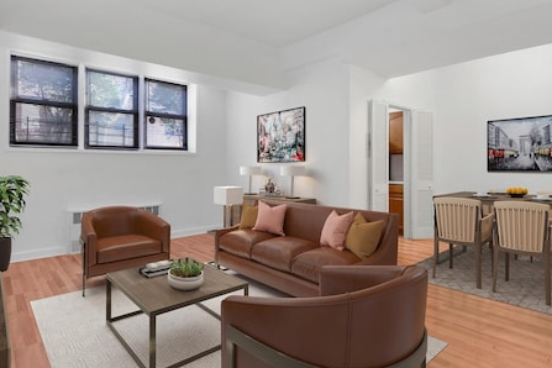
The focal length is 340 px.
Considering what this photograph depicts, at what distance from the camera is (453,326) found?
109 inches

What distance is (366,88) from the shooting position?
16.4 ft

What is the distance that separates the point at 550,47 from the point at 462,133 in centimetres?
180

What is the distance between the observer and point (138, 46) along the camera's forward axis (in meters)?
4.21

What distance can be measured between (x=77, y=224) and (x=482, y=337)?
533 cm

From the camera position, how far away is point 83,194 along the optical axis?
217 inches

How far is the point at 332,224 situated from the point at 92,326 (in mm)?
2252

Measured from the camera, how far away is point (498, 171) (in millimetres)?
5356

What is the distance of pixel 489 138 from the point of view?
544cm

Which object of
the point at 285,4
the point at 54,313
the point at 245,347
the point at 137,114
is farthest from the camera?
the point at 137,114

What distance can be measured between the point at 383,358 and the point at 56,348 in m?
2.48

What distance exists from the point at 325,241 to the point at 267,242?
2.05 feet

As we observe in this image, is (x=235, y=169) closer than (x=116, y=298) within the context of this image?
No

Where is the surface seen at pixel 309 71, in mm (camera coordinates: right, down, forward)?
(555, -1831, 5333)

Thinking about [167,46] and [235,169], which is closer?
[167,46]

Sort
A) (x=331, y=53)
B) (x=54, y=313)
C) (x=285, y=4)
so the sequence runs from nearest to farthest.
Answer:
(x=54, y=313)
(x=285, y=4)
(x=331, y=53)

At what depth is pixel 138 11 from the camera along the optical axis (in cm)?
419

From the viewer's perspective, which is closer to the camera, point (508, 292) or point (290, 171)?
point (508, 292)

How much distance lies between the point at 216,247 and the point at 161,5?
3041 mm

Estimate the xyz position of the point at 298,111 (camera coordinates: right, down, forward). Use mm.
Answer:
(385, -1197, 5493)

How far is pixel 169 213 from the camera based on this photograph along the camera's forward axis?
6.47 metres

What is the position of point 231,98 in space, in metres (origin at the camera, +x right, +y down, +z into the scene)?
(-0.90, -1.82, 7.12)

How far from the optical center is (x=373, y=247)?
311cm
